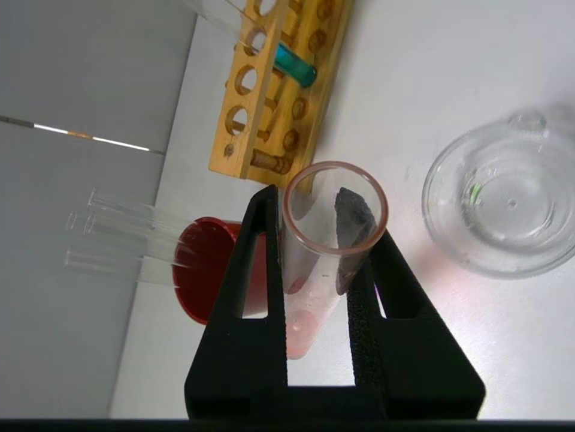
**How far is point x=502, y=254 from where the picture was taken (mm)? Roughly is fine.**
Approx. 258 millimetres

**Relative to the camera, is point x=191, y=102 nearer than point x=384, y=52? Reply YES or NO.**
NO

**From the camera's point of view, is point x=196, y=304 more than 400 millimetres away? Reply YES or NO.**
NO

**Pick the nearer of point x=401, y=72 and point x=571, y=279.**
Point x=571, y=279

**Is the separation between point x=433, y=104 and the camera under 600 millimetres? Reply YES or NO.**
YES

